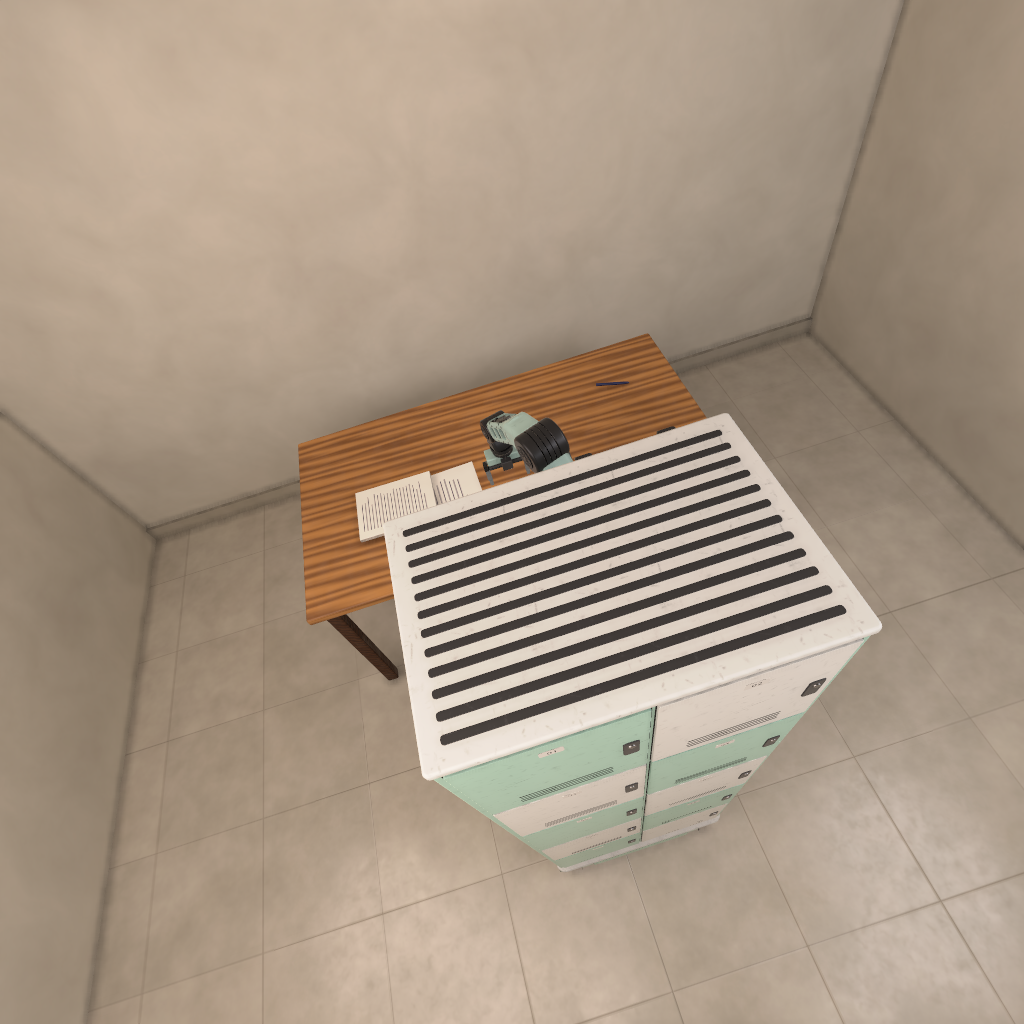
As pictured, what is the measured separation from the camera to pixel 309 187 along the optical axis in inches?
83.99

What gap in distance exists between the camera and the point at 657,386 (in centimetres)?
229.4

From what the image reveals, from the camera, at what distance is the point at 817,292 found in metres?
3.180

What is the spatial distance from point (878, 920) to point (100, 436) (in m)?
3.647

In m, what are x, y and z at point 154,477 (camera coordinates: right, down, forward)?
(-1.867, -0.180, 2.980)

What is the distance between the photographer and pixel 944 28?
6.737 ft

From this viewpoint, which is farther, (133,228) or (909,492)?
(909,492)

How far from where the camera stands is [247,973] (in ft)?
6.622

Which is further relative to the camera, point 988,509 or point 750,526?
point 988,509

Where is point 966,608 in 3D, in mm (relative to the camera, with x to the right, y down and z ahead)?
(1844, 391, 2314)

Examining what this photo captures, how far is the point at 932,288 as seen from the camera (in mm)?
2445

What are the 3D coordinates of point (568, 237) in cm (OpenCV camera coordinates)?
(25.3, -122.7, 255.1)

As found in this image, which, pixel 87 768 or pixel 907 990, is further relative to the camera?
pixel 87 768

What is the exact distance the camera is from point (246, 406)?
9.163 ft

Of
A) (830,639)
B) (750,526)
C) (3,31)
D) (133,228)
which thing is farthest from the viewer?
(133,228)

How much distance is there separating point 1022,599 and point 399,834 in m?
2.643

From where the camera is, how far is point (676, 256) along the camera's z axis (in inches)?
109.03

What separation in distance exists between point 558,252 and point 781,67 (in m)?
1.076

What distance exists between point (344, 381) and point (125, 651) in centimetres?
169.2

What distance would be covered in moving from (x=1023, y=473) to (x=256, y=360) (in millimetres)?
3296

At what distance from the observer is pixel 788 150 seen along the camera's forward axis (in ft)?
8.215

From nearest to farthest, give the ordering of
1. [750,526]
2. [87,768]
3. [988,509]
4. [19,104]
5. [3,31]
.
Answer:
[750,526] → [3,31] → [19,104] → [87,768] → [988,509]

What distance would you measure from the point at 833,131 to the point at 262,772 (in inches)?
145.79
